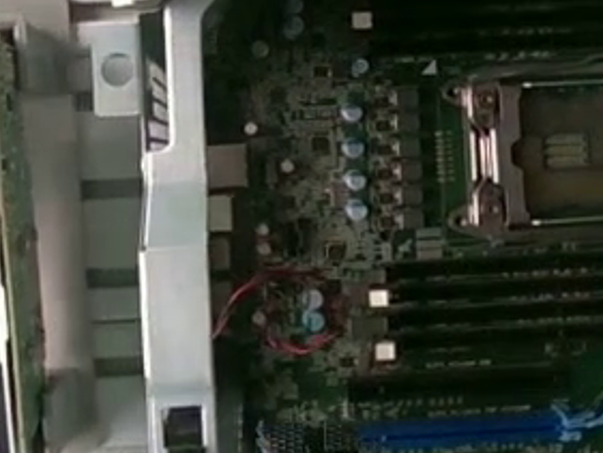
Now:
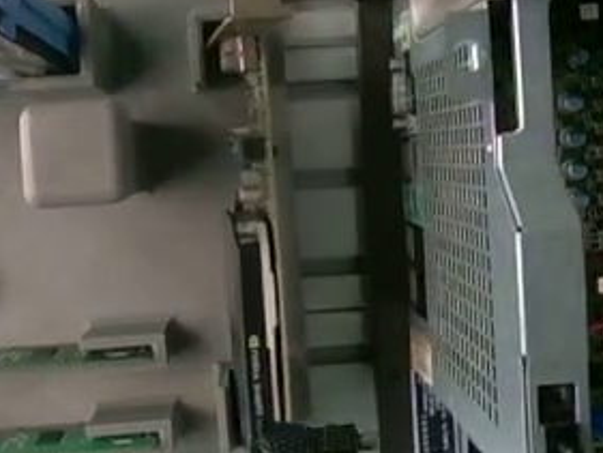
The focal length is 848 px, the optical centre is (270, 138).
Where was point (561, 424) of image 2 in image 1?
[189, 446]
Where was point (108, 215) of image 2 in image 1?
out of view
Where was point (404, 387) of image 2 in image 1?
hidden
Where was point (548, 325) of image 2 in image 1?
[172, 346]
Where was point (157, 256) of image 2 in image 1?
out of view
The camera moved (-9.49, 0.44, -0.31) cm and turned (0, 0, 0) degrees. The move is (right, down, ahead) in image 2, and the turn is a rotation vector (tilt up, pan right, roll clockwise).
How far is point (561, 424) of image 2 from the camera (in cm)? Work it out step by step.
In image 1: (189, 446)
Lens distortion: small
Corrected for the turn = (189, 446) rotated by (0, 0, 0) degrees = (189, 446)
Disparity in x = 189 - 561 = -372 px
Pixels from centre = 189 - 270 = -81 px
Depth = (focal length * move right - pixels from centre * move ahead) / disparity = (848 * (-9.49) - (-81) * (-0.31)) / (-372) = (-8047.52 - 25.11) / (-372) = -8072.63 / (-372) = 21.7 cm
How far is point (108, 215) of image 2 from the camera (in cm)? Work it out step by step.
In image 1: out of view, so can't triangulate
Estimated depth ~ 37.0 cm
